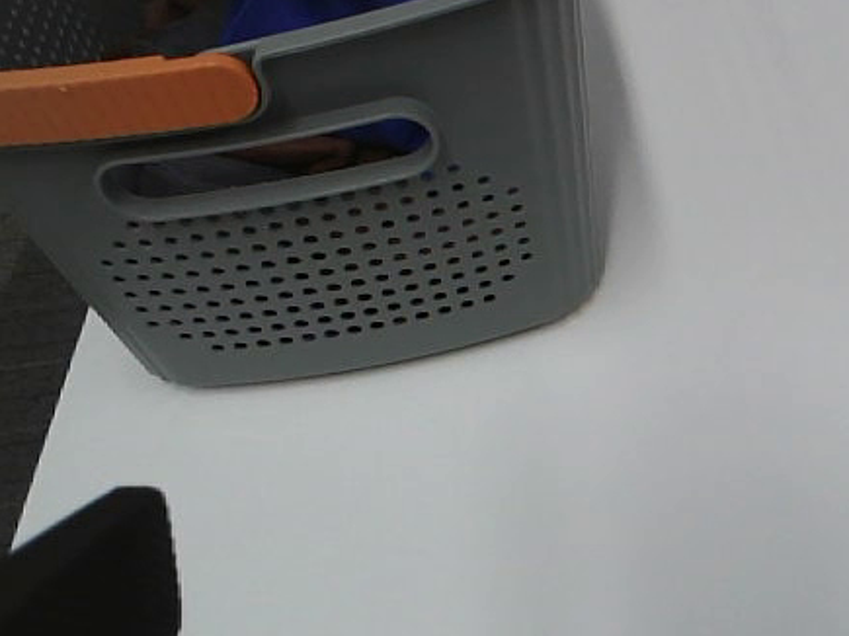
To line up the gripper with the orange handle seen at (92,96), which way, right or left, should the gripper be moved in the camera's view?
Left
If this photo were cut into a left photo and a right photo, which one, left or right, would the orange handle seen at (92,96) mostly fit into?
Left
